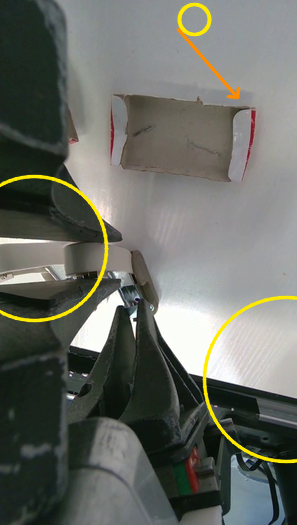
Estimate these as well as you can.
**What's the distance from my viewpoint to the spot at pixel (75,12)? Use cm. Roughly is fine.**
Relative to the camera, the spot at pixel (75,12) sits at a depth of 13 centimetres.

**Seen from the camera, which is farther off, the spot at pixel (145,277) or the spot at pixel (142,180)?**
Between the spot at pixel (145,277) and the spot at pixel (142,180), the more distant from the lens is the spot at pixel (145,277).

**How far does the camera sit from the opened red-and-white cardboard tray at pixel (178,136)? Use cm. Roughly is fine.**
In camera coordinates, the opened red-and-white cardboard tray at pixel (178,136) has a depth of 15 centimetres.

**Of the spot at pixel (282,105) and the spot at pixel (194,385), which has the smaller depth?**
Looking at the spot at pixel (282,105) and the spot at pixel (194,385), the camera sits closer to the spot at pixel (282,105).

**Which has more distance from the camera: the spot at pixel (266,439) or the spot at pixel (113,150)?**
From the camera's viewpoint, the farther of the spot at pixel (113,150) and the spot at pixel (266,439) is the spot at pixel (266,439).

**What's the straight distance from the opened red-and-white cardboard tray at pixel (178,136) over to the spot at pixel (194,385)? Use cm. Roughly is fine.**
The actual distance between the opened red-and-white cardboard tray at pixel (178,136) and the spot at pixel (194,385) is close to 15 centimetres.

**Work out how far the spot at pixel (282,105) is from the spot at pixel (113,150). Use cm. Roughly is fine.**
A string stretched from the spot at pixel (282,105) to the spot at pixel (113,150) would measure 9 centimetres.

